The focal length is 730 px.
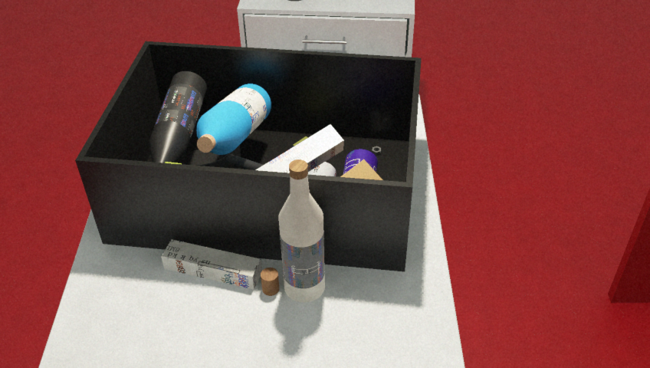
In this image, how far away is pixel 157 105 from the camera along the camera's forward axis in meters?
1.662

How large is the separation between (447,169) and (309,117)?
1397 mm

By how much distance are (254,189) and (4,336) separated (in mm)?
1507

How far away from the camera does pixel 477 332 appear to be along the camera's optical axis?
2358 millimetres

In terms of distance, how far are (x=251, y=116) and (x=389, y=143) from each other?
368mm

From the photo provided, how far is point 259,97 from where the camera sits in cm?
152.5

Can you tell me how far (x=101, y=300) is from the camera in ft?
4.403

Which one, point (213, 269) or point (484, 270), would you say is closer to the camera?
point (213, 269)

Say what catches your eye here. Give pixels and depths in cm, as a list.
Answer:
- box (212, 264): 135.3 cm
- cylinder (270, 281): 131.6 cm
- bottle (232, 119): 135.8 cm

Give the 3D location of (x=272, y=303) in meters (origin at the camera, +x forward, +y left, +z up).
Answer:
(1.330, 0.096, -0.220)

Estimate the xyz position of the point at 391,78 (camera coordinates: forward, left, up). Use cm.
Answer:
(155.3, -14.2, 22.5)

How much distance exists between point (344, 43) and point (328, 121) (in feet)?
2.428

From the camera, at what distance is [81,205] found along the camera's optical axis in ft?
9.253

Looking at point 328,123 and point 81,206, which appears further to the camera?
point 81,206

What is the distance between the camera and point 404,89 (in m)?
1.567

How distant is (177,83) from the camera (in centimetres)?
152.2

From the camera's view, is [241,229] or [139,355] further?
[241,229]

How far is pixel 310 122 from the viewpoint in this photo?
65.47 inches
